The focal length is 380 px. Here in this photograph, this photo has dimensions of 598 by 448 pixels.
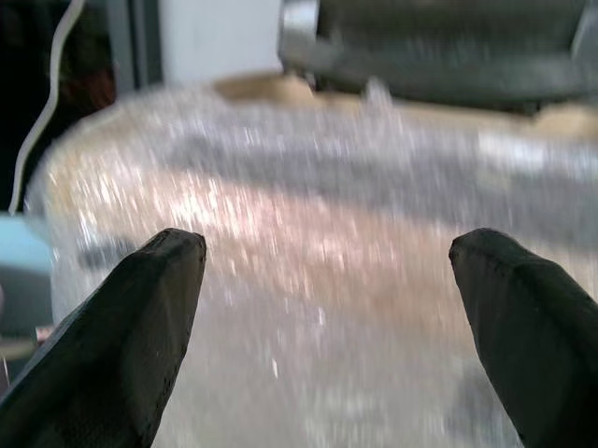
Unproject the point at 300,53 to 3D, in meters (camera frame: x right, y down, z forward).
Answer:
(0.002, -0.245, 0.557)

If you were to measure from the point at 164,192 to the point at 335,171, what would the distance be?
0.349 ft

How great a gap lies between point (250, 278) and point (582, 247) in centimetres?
15.6

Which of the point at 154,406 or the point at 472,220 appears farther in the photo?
the point at 472,220

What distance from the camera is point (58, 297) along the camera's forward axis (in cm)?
28.6

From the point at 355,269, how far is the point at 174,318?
116mm

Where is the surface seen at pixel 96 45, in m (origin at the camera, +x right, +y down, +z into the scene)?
(-0.505, -0.436, 0.941)

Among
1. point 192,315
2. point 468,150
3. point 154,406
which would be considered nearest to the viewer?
point 154,406

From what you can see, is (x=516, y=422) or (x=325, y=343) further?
(x=325, y=343)

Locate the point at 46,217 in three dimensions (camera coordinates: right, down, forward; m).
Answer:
(-0.186, -0.002, 0.276)

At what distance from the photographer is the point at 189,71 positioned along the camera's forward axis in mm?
852

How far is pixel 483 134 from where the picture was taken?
8.40 inches

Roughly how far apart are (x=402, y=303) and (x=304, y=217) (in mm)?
64

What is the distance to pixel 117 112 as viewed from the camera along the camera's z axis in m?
0.310

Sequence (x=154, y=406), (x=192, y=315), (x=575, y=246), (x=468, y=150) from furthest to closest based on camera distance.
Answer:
(x=468, y=150), (x=575, y=246), (x=192, y=315), (x=154, y=406)

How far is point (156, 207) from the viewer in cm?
23.2

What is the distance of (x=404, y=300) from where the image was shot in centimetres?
17.3

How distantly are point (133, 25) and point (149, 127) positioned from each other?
0.717 metres

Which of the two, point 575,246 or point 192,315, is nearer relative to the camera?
point 192,315

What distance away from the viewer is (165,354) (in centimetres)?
7.5

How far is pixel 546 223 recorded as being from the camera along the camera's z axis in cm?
17.4

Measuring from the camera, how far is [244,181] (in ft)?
0.711

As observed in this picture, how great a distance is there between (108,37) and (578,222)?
1.030 meters
